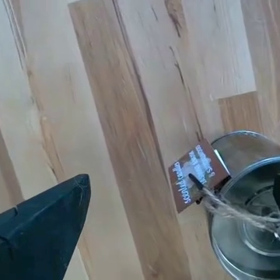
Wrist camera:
**Question:** Please report the up or down distance, in the wrist camera image, between the gripper's pointing line and the grey-silver cup at (x=267, y=214).
A) down: 26 millimetres
B) up: 26 millimetres
**Answer:** A

**Question:** How far is the grey-silver cup at (x=267, y=214) from me, looking through this camera?
A) 130 millimetres
B) 188 millimetres
**Answer:** A

**Question:** Relative to my gripper, is the grey-silver cup at (x=267, y=214) on the left or the right?
A) left
B) right
**Answer:** B

